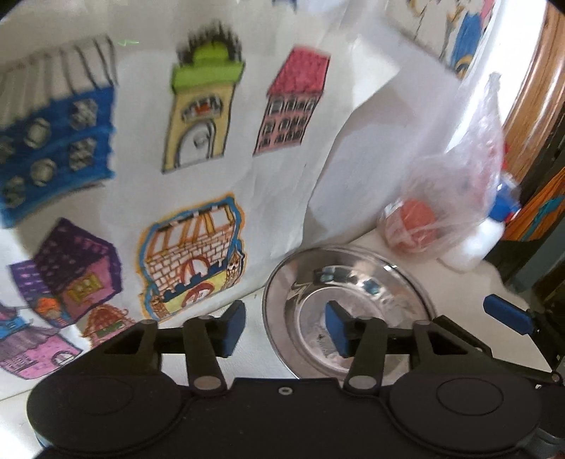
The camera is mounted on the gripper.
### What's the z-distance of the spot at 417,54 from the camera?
151 mm

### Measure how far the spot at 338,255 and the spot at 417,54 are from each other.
201 mm

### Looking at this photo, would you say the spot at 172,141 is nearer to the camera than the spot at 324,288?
yes

